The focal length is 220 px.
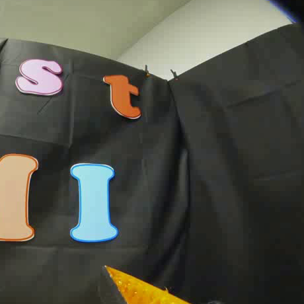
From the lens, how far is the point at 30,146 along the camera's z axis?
580 mm

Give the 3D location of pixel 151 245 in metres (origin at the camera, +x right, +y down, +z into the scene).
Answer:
(0.028, 0.412, 0.787)

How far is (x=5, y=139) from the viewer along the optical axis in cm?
52.8

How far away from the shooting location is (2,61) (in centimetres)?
60.9

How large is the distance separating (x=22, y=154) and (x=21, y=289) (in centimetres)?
50.8

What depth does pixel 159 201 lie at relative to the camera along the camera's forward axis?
0.87 metres

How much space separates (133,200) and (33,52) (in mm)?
801

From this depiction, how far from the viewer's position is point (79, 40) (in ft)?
5.93

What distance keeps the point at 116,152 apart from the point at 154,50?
1409 millimetres

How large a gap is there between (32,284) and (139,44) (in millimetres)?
2291

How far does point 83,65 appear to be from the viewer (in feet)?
2.79

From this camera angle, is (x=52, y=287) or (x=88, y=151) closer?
(x=52, y=287)

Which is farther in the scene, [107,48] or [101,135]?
[107,48]

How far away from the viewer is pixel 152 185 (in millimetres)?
877

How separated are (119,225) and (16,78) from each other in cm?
72.4

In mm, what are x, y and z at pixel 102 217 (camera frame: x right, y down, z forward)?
(-160, 250, 672)

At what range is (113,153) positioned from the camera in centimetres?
79.7

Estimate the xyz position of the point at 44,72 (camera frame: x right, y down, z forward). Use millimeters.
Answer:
(-375, -369, 701)

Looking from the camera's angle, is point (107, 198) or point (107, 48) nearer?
point (107, 198)

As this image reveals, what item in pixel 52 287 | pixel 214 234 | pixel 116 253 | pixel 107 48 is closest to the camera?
pixel 52 287

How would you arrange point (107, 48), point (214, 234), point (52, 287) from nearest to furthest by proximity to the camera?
point (52, 287) → point (214, 234) → point (107, 48)

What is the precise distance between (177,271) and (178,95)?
1.08 metres

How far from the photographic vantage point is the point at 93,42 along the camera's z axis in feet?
6.14
